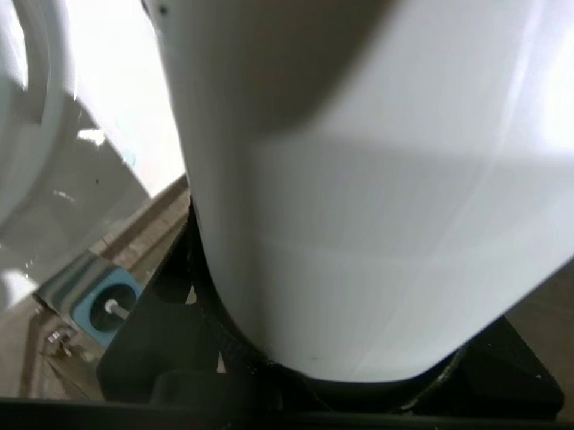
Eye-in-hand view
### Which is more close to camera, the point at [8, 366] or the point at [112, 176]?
The point at [112, 176]

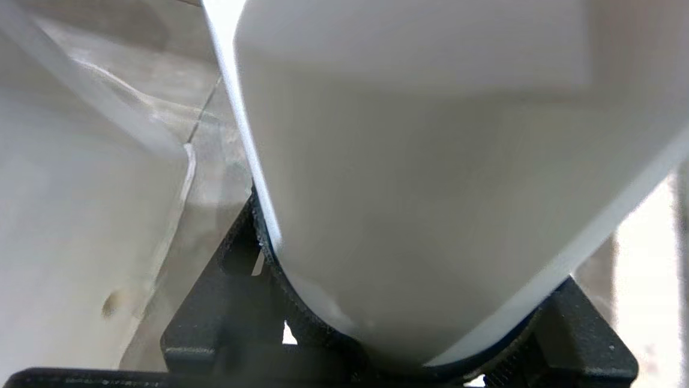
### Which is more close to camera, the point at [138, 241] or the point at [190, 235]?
The point at [138, 241]

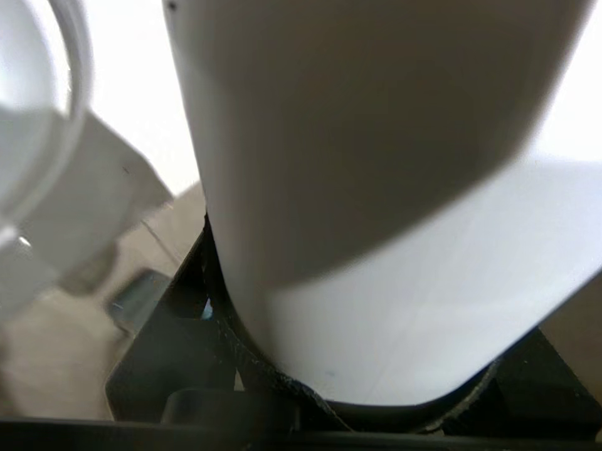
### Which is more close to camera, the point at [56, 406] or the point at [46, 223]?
The point at [46, 223]

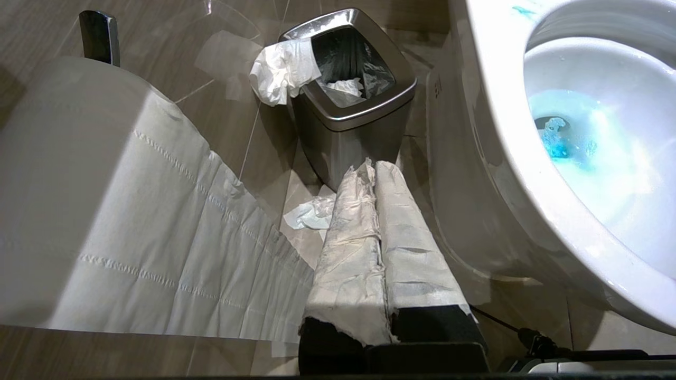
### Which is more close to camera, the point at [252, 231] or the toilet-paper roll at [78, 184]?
The toilet-paper roll at [78, 184]

